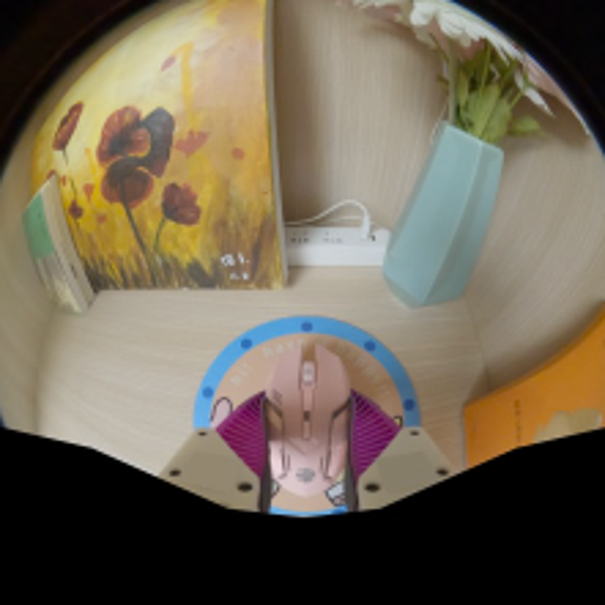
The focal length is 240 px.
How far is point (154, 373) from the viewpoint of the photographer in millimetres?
223

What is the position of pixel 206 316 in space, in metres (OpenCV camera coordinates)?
(-0.111, 0.016, 0.263)

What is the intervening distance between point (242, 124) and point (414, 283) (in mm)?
209

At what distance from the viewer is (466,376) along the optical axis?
0.209 m

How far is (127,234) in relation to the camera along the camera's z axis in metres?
0.218

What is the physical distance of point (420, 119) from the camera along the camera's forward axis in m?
0.187

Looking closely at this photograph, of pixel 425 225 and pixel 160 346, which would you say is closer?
pixel 425 225

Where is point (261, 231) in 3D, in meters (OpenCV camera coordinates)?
(-0.039, -0.067, 0.217)

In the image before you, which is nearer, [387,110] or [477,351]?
[387,110]

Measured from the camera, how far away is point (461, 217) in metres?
0.145

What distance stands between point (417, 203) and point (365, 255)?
0.121 m

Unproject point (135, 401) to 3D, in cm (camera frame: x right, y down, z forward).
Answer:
(-18.9, 11.2, 20.2)

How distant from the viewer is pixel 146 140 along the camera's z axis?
0.145 metres

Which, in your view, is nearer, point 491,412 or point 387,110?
point 491,412

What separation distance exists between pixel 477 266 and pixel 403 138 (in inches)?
7.10

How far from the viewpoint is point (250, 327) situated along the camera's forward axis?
0.254 m

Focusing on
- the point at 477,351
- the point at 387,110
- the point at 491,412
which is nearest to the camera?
the point at 491,412

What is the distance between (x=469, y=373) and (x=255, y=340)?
240mm

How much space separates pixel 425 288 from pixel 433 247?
0.044m

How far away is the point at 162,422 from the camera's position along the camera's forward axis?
7.56 inches

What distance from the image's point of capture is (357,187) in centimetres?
27.4

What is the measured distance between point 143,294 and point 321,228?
262 mm

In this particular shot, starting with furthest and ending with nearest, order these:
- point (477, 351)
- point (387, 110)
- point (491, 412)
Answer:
point (477, 351) → point (387, 110) → point (491, 412)
